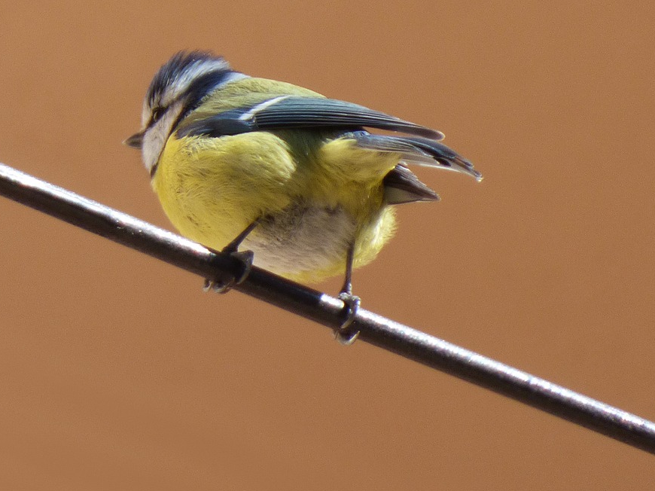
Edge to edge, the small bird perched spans 4.8 centimetres.
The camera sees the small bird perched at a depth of 28.8 centimetres.
